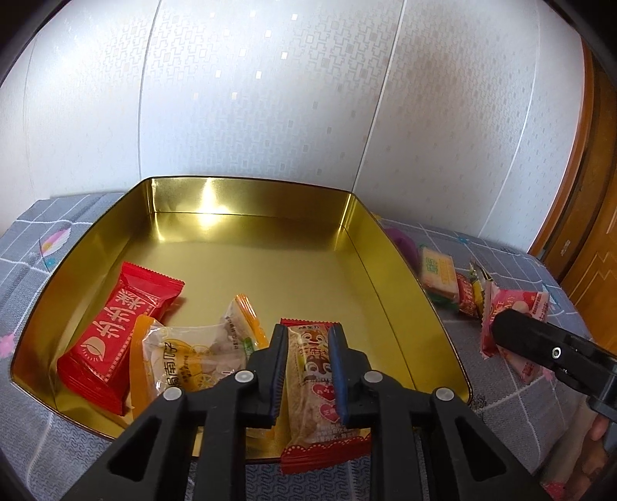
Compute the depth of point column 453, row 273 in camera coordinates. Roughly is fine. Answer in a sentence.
It's roughly 26 cm from the lens.

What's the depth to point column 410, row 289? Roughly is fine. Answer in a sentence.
It's roughly 18 cm from the lens.

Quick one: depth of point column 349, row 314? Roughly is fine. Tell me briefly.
20 cm or so.

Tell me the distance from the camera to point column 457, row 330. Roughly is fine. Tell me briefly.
Around 21 cm.

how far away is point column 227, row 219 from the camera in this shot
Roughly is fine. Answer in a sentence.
Point column 227, row 219 sits about 28 cm away.

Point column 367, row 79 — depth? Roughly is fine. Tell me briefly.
About 28 cm from the camera.

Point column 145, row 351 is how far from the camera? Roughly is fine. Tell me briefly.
10 cm from the camera.

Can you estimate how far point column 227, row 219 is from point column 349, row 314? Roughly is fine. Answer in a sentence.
It's about 19 cm.

